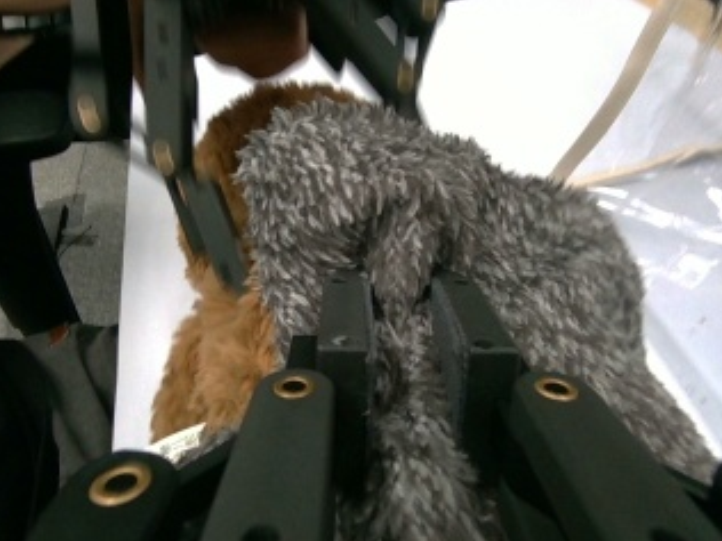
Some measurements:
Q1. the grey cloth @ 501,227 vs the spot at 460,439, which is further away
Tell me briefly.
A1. Farther: the grey cloth @ 501,227

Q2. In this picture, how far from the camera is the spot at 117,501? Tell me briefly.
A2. Approximately 5.3 cm.

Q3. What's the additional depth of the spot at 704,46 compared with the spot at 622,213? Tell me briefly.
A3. Roughly 11.3 cm.

